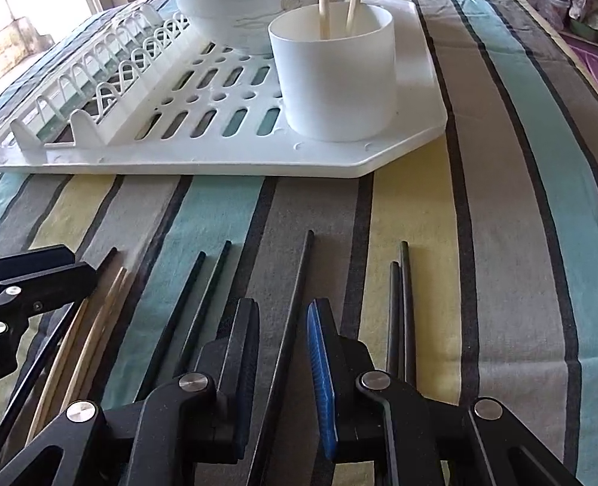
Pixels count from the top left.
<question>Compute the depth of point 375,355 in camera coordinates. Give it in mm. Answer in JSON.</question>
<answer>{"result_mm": 141}</answer>
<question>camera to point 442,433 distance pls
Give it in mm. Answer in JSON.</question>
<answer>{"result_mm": 70}</answer>
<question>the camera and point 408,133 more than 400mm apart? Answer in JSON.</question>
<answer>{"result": false}</answer>
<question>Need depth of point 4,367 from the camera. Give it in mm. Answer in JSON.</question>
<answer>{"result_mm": 92}</answer>
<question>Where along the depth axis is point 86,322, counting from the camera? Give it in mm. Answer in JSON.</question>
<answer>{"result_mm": 159}</answer>
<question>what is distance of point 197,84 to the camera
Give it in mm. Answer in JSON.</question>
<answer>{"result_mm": 265}</answer>
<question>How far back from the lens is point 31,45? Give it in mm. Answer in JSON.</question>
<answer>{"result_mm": 2492}</answer>
